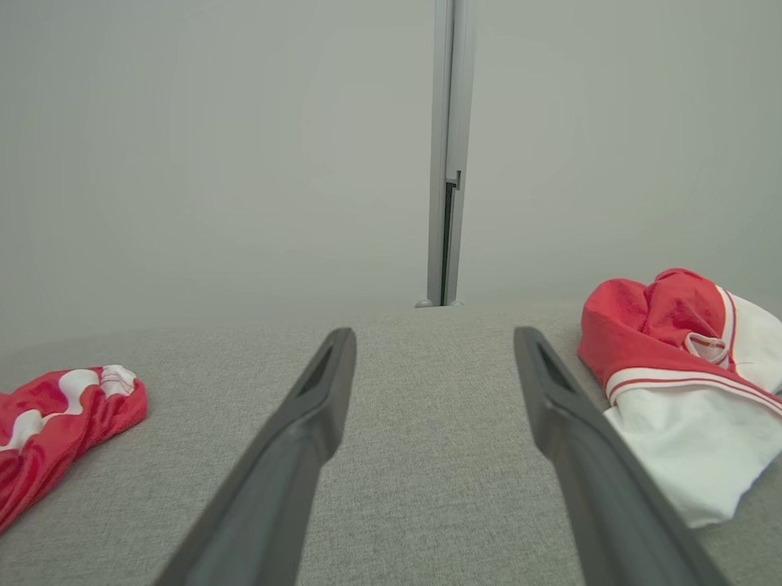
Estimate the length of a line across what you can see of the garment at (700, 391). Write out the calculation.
Real size ≈ 18.6 cm
Edges: (593, 292), (773, 459)
Size in the image = √((773 − 593)² + (459 − 292)²) = 246 px
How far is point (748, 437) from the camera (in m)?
0.24
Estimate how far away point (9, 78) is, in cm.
53.6
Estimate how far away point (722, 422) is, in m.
0.25
